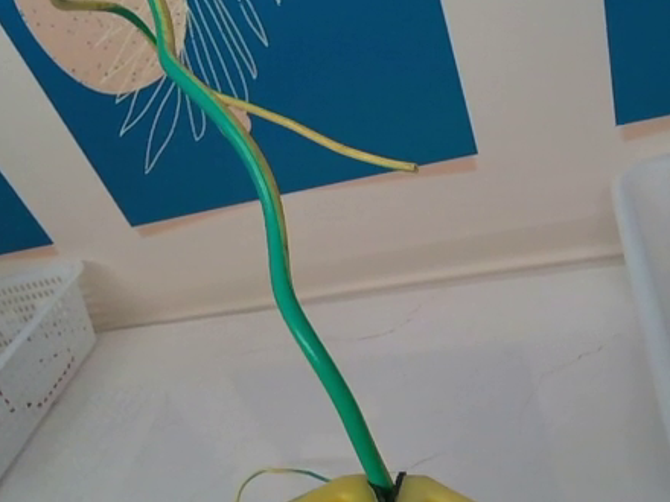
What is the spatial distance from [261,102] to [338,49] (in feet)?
0.315

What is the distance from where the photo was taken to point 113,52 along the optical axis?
0.601 m

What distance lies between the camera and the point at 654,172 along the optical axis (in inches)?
19.22

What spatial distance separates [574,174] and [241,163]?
333mm

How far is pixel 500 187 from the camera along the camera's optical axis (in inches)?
22.86

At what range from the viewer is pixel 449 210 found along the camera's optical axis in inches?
23.99

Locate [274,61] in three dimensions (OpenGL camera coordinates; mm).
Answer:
(-54, 173, -566)

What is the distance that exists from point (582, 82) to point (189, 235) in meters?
0.450

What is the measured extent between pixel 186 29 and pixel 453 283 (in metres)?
0.357

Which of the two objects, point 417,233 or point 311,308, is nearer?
point 417,233

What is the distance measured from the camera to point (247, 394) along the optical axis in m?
0.596

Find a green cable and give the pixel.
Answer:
(320, 367)

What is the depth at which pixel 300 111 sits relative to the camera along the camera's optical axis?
1.927 feet

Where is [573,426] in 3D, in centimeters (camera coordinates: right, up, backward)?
(17.8, -13.1, -42.7)

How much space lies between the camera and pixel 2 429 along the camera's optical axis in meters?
0.616

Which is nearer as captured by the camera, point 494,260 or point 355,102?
point 355,102

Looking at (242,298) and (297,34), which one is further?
(242,298)

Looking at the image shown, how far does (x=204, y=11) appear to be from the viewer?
1.823ft
